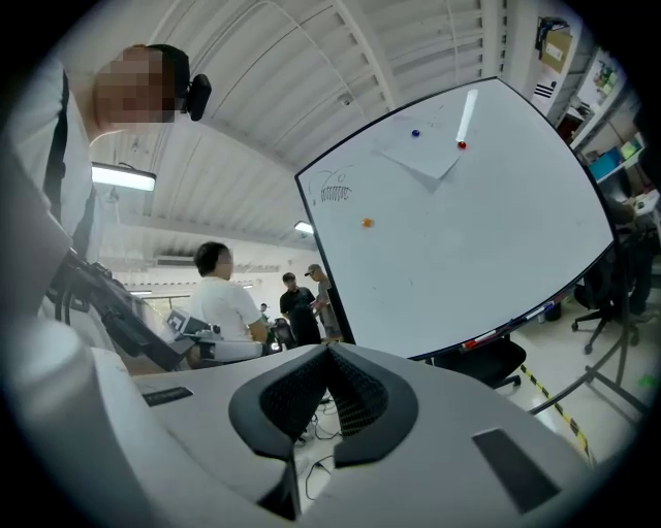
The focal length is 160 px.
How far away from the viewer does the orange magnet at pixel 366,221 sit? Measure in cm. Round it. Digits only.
58

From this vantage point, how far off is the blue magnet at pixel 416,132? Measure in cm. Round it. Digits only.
49

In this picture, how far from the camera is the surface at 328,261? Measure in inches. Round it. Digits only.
25

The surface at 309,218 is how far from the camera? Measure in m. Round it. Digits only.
0.71

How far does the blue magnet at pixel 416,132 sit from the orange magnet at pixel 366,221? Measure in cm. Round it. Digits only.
45

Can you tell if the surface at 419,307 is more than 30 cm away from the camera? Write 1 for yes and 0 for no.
1

